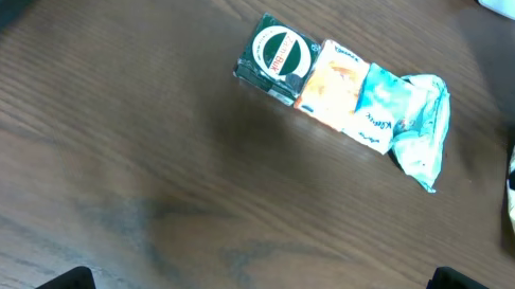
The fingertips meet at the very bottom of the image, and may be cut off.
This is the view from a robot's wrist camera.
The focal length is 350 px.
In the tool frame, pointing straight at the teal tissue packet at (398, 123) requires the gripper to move down.
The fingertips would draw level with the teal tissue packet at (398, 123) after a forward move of 24cm.
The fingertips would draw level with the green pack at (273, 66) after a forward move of 24cm.
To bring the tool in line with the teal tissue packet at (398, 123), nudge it right.
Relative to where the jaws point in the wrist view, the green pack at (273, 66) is 2cm up.
